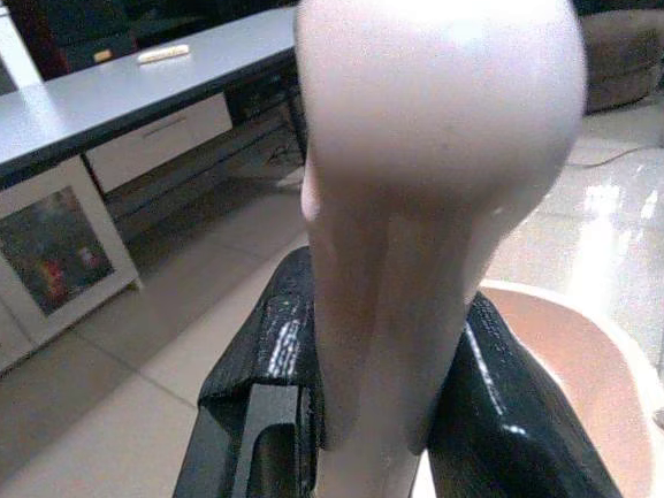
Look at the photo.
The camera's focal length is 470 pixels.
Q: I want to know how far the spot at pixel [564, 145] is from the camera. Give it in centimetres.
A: 5.9
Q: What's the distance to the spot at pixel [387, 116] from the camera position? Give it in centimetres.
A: 5.5
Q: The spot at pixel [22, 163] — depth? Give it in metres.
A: 0.590
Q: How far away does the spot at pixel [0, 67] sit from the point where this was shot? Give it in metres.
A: 1.091
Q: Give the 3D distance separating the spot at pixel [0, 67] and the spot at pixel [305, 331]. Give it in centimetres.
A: 136.6
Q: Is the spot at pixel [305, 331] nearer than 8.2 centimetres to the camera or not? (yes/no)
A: yes
